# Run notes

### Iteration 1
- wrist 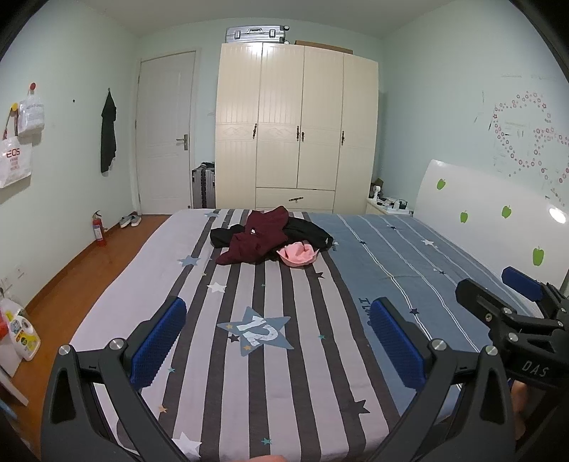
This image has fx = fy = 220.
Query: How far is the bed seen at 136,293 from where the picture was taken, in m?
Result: 0.650 m

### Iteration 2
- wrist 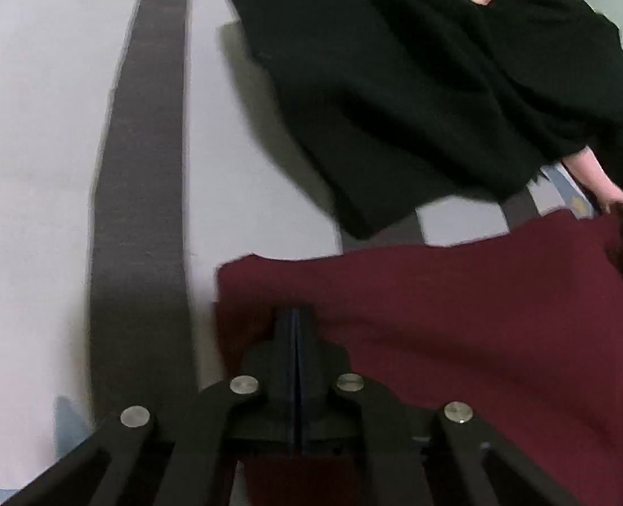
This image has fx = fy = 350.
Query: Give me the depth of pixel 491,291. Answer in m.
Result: 0.127 m
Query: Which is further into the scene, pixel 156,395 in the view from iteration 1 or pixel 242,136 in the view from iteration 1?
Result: pixel 242,136 in the view from iteration 1

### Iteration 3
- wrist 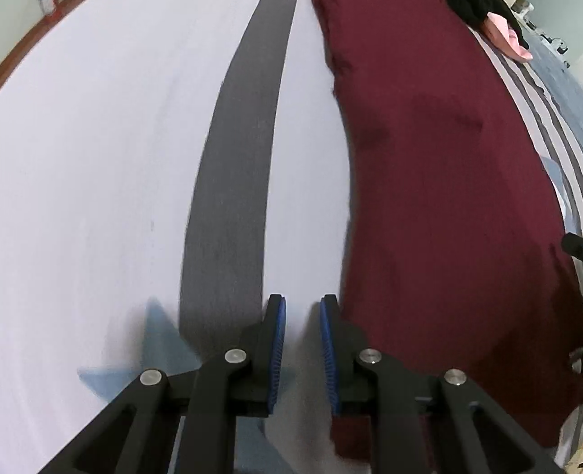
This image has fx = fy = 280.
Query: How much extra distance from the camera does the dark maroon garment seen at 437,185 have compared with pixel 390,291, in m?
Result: 0.020 m
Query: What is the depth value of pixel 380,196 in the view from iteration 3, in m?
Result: 0.149 m
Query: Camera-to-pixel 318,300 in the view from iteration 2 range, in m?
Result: 0.113 m
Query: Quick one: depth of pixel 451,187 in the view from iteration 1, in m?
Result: 1.275 m
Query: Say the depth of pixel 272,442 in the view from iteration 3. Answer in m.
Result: 0.120 m
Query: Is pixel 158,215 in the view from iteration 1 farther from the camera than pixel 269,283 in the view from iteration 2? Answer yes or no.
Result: yes
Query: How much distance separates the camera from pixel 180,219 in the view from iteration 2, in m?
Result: 0.111 m
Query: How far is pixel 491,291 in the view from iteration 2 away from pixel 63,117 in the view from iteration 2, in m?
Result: 0.195 m
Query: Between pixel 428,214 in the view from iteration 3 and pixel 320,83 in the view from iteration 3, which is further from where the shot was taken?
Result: pixel 320,83 in the view from iteration 3
